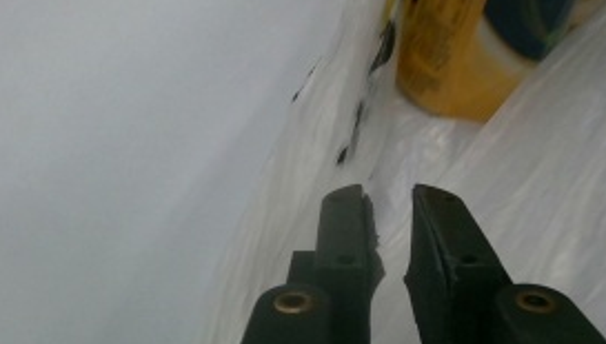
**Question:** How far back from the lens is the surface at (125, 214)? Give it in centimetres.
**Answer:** 17.4 centimetres

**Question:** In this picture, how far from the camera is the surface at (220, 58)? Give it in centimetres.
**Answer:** 21.7 centimetres

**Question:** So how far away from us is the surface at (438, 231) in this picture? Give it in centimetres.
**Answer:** 8.4 centimetres

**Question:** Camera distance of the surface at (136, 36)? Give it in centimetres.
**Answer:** 22.4 centimetres

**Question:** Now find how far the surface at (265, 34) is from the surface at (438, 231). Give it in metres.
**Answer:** 0.165 metres

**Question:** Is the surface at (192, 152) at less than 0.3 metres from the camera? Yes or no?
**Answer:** yes

